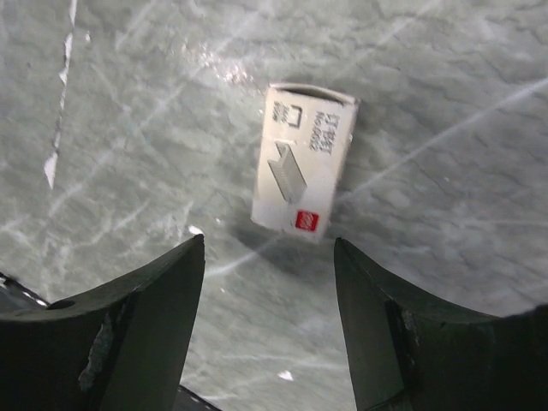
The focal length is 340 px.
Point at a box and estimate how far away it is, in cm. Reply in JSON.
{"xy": [309, 119], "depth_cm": 11.2}
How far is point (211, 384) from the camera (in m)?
0.230
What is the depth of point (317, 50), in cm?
11.8
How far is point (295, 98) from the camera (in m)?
0.110
